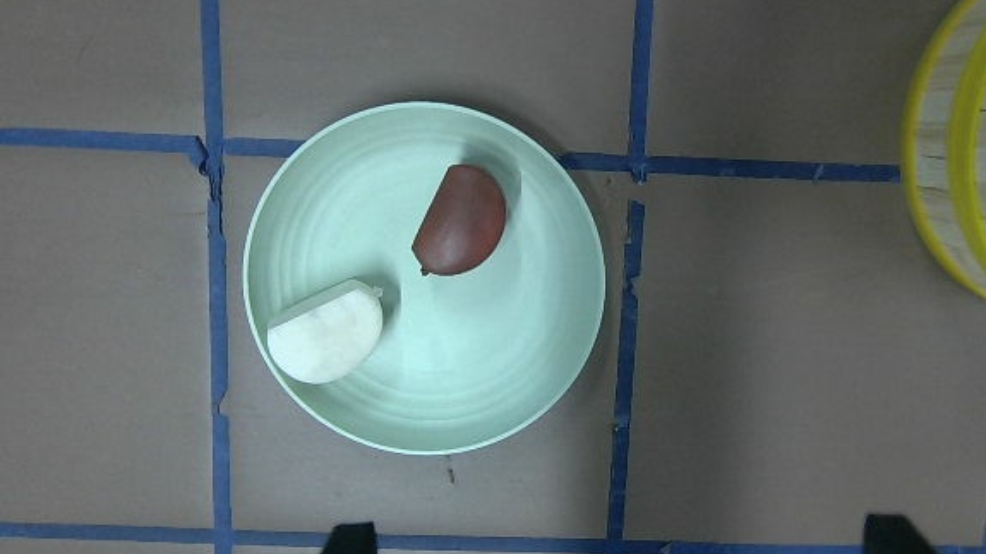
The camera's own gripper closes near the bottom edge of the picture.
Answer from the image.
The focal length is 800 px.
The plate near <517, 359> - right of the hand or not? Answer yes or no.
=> No
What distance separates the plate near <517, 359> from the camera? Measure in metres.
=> 0.472 m
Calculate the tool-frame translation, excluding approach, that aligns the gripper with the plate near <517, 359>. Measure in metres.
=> 0.036 m left, 0.039 m down
